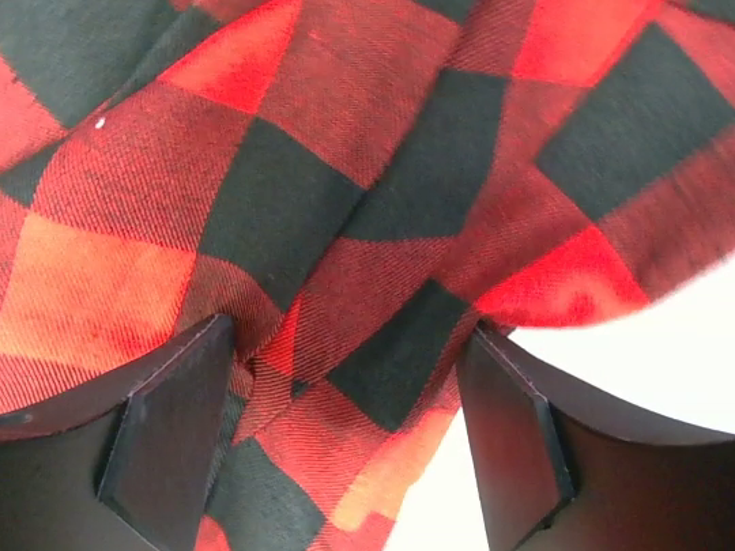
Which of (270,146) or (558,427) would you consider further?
(270,146)

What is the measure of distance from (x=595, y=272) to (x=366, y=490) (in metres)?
0.083

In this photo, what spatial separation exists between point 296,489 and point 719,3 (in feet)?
0.536

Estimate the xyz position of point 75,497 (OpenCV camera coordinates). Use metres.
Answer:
(-0.037, 0.028, 0.066)

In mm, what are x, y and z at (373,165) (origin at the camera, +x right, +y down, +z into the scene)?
(1, -27, 132)

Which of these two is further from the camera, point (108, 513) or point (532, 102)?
point (532, 102)

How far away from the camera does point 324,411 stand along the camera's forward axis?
0.463ft

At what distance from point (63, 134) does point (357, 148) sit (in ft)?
0.247

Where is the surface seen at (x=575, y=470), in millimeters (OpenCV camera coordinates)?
(28, 26, 73)

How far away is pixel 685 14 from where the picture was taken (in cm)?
13.2

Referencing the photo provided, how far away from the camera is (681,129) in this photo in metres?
0.127

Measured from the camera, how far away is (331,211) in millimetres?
131

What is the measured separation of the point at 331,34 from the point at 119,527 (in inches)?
4.48

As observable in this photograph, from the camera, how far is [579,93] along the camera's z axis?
13.4 centimetres

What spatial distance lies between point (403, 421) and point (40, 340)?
9.6 cm

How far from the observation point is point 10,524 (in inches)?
2.27

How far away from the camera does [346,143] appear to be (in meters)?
0.130

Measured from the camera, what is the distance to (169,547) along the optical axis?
0.101 metres

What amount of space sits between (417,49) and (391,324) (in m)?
0.069

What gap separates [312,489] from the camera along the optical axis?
144 millimetres

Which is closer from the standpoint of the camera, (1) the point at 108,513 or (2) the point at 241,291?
(1) the point at 108,513
